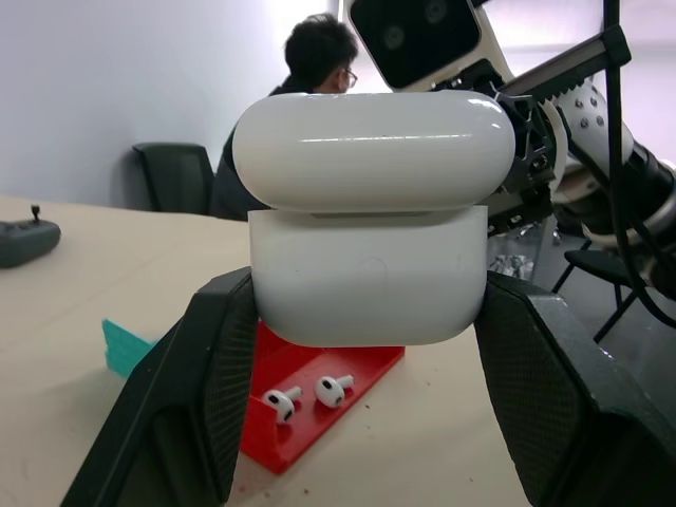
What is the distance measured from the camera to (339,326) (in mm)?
87

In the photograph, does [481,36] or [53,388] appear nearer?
[481,36]

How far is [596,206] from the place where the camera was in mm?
244

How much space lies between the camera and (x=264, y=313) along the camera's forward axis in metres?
0.09

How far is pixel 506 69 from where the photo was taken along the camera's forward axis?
0.17m

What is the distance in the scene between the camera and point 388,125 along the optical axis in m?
0.07

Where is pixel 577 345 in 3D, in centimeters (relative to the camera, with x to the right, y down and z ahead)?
(3.7, 1.4, 6.4)

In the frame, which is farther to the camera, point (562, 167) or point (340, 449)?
point (340, 449)

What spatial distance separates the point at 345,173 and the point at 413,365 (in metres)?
0.28

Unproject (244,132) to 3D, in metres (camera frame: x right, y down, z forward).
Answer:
(-0.017, -0.023, 0.078)

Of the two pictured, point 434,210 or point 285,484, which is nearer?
point 434,210

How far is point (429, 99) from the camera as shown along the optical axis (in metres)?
0.08

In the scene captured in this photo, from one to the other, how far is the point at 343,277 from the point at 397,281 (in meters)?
0.01

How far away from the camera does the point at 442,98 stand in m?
0.08

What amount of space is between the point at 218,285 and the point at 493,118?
0.06m

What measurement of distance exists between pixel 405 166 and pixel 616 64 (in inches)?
4.83

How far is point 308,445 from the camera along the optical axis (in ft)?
0.77

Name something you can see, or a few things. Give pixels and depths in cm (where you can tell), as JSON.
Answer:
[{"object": "red tray", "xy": [363, 365], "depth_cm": 31.3}, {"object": "seated person", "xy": [307, 85]}, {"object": "open white case", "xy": [370, 277], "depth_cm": 8.4}]
